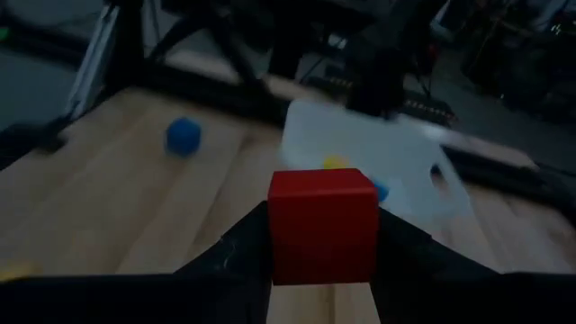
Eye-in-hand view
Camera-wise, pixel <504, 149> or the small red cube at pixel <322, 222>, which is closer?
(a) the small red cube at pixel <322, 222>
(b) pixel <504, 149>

a

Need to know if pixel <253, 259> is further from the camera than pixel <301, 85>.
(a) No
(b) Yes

a

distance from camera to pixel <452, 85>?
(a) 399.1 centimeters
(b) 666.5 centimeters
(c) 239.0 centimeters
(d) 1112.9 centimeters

a

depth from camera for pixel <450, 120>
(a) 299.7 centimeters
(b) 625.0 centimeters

a

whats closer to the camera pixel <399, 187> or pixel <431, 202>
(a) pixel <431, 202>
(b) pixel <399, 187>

a

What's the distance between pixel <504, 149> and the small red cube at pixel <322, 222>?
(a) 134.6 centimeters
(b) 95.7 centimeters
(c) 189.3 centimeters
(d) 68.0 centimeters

d

